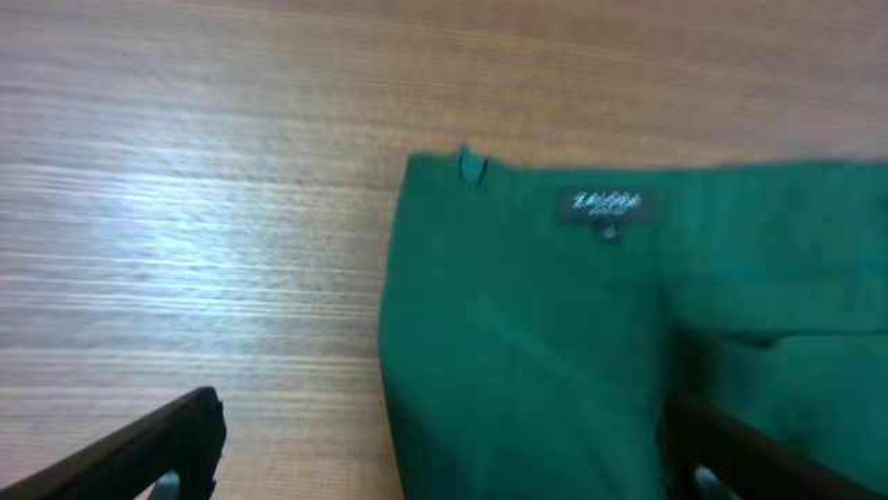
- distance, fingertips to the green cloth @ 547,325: 10.2cm
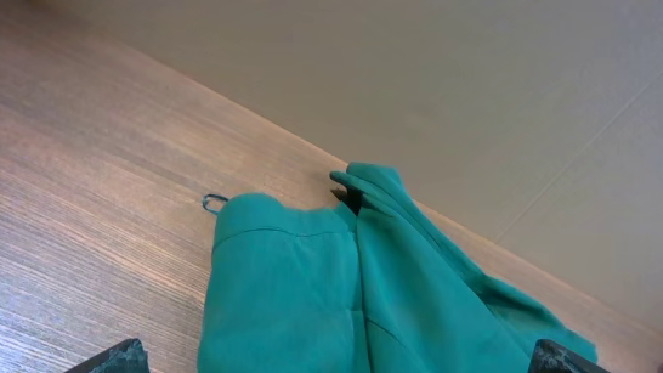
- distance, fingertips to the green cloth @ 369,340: 22.7cm
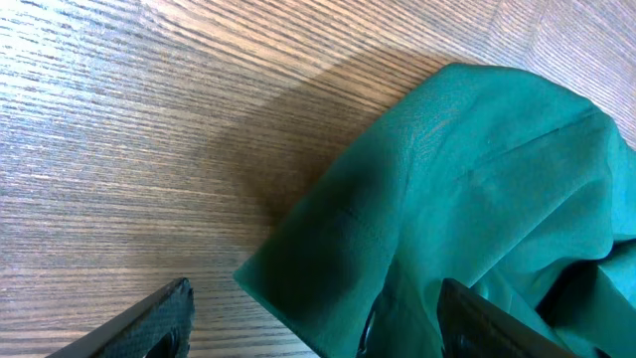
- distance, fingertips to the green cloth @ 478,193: 13.1cm
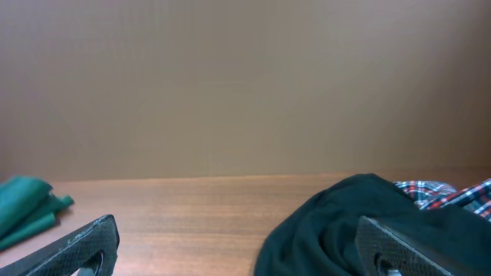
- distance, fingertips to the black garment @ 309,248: 23.6cm
